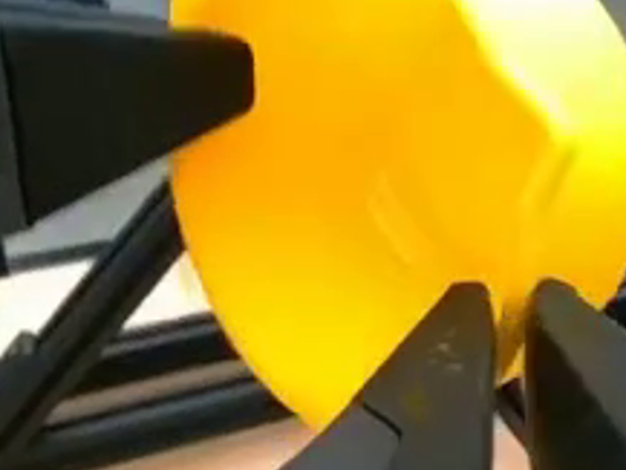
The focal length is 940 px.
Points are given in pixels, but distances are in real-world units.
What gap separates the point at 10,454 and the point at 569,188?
350 mm

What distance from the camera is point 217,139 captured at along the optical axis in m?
0.14

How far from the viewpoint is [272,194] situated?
140 mm

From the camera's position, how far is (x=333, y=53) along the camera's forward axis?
0.13m

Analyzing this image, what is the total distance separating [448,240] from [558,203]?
0.052 feet

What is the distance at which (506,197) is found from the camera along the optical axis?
0.383ft

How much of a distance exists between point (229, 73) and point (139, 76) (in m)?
0.01

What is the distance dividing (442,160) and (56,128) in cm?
5.3

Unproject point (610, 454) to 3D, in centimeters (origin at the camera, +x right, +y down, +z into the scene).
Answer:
(2.3, 1.7, 7.0)

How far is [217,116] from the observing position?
0.14 metres

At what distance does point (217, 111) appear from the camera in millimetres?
136

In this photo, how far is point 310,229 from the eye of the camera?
0.14m

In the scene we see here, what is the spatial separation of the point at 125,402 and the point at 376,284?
1.073 feet

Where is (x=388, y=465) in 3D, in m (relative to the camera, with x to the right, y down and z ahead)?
(0.005, 0.016, 0.066)

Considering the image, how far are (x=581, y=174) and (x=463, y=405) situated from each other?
0.169ft

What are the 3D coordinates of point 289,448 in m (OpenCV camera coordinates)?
(-0.009, 0.095, 0.428)

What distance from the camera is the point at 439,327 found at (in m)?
0.09

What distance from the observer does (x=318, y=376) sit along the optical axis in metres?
0.14
